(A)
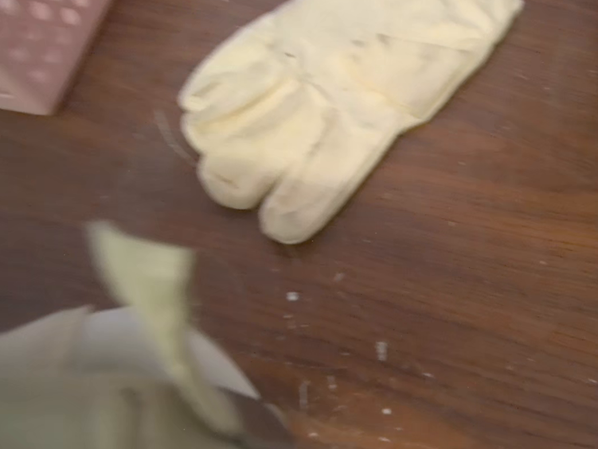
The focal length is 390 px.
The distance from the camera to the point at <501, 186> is twenty-four centimetres.
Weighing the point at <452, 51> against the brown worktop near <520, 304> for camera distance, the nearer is the brown worktop near <520, 304>.
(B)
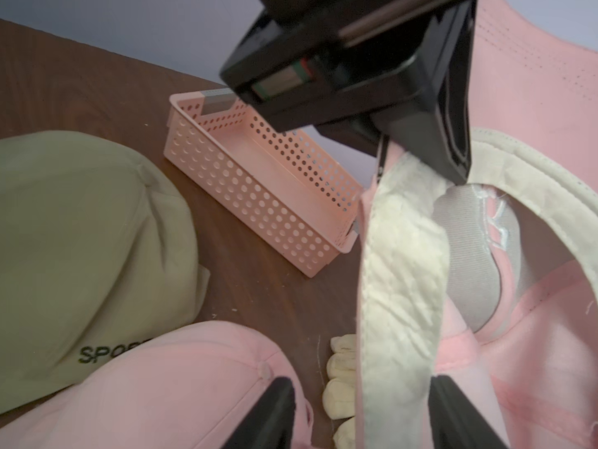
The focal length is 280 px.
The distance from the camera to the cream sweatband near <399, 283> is nine centimetres.
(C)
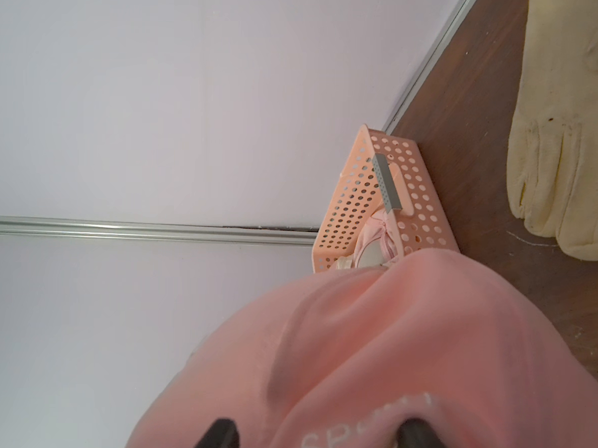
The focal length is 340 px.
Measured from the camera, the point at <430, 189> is forty centimetres away.
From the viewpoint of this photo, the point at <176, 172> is sixty-three centimetres away.
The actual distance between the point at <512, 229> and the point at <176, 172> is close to fifty-four centimetres.
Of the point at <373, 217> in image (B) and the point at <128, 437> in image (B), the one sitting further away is the point at <128, 437> in image (B).
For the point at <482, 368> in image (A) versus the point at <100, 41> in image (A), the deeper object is the point at <100, 41> in image (A).
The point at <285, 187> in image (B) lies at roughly fifty-five centimetres from the camera.
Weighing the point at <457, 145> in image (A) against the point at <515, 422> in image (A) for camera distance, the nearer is the point at <515, 422> in image (A).
